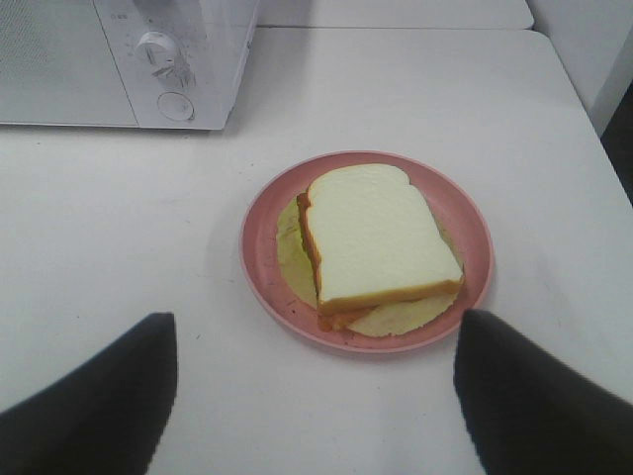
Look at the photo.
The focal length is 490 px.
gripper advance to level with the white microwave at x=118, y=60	0.393 m
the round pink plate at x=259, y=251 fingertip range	0.312 m
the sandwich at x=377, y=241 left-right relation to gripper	right
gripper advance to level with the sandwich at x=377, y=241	0.248 m
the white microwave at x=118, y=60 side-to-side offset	0.178 m left
